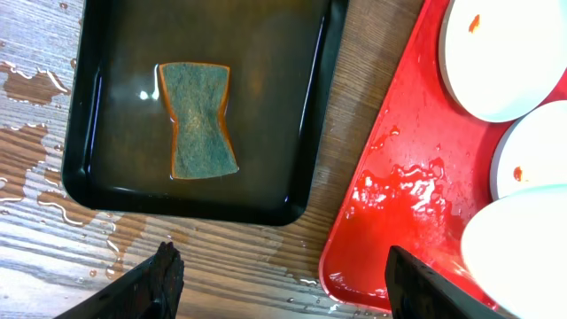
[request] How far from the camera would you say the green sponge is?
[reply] Roughly 229 mm from the viewpoint.
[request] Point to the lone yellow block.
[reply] I can't find the lone yellow block in this picture.
